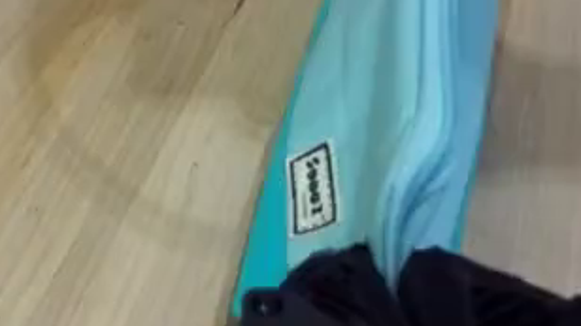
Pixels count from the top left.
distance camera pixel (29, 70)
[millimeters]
It's about 319 millimeters away.

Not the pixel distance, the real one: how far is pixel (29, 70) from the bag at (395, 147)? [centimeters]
Roughly 20.0 centimeters in a straight line.

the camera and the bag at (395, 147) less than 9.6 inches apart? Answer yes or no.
yes

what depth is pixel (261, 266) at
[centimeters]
That's 21.4 centimeters.

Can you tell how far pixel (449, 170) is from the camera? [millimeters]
It's 194 millimeters away.

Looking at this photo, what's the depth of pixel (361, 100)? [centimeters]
It's about 21.4 centimeters away.

